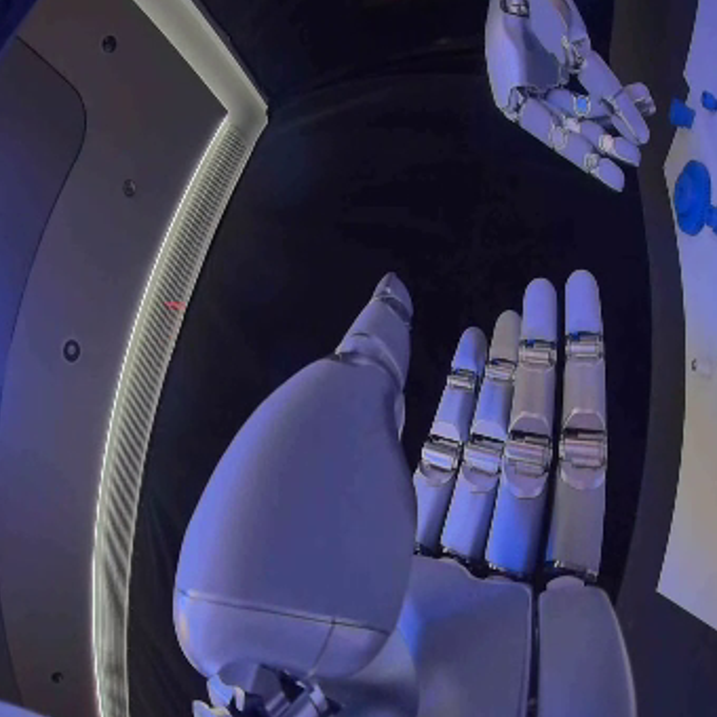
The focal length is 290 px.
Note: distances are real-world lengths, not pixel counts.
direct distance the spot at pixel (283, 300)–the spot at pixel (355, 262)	26cm.
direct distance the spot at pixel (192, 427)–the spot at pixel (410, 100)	127cm.
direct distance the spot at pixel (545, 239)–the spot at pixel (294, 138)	107cm.
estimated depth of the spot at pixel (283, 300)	93cm.
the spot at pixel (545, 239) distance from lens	63cm.
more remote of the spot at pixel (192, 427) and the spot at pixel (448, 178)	The spot at pixel (192, 427).
